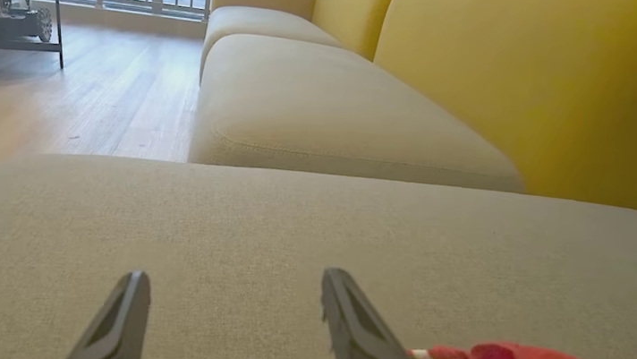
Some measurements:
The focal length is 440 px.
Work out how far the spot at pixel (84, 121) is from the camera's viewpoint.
155.1 cm
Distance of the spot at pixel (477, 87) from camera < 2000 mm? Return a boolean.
True
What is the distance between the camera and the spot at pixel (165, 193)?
39.2 cm
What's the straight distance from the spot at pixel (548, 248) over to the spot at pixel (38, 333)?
42.2 cm
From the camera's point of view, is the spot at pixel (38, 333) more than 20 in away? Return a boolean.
False
